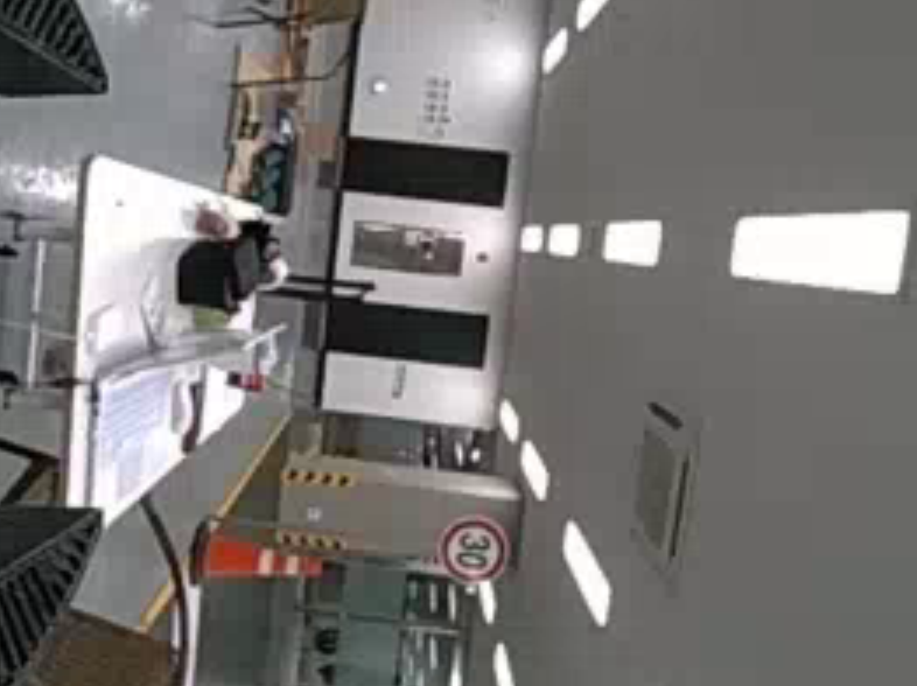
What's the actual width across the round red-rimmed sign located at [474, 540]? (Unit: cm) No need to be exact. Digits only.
45

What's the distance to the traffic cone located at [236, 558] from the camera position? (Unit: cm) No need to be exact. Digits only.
477

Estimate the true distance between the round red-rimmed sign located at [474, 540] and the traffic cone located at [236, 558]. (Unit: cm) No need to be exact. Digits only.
158

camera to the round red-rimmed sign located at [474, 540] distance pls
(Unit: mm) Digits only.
5108

